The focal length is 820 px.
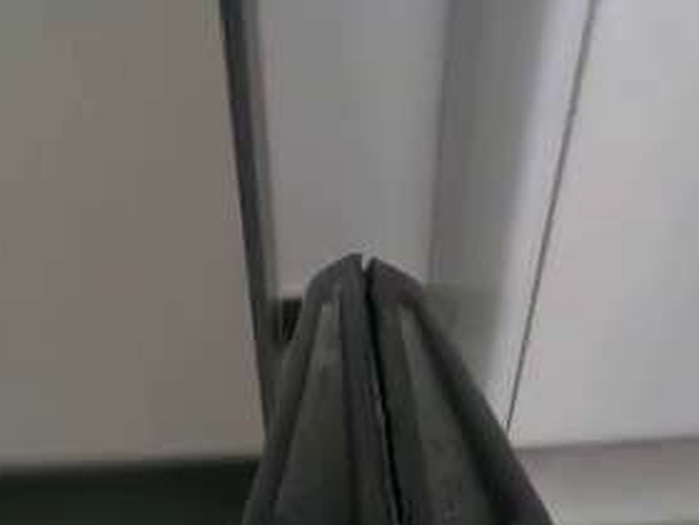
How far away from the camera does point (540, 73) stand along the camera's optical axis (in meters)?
0.464

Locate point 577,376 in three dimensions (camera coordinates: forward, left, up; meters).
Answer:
(0.605, -0.166, -0.084)

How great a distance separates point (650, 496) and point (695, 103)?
0.416 meters

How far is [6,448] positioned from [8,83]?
1.000 ft

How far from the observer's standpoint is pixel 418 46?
73.0 cm

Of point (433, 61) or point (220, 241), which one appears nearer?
point (220, 241)

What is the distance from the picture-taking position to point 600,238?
525 millimetres

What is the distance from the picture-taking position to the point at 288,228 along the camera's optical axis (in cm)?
84.0

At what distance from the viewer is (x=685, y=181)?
1.653 ft

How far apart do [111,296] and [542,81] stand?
290 mm

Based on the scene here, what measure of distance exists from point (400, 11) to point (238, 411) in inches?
14.28

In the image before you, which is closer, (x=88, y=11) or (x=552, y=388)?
(x=88, y=11)

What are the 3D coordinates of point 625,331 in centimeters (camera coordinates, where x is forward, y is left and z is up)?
(57.9, -19.1, -4.9)

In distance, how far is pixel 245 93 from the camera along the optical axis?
443mm

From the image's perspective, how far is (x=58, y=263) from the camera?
49.5cm

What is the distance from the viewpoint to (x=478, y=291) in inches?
24.76

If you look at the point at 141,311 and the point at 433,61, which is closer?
the point at 141,311

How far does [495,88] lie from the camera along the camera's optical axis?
550 mm

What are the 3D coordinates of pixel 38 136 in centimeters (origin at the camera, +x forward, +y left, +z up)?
(44.0, 17.0, 6.8)

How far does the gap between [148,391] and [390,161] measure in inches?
13.65

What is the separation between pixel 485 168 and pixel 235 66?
22.4 cm
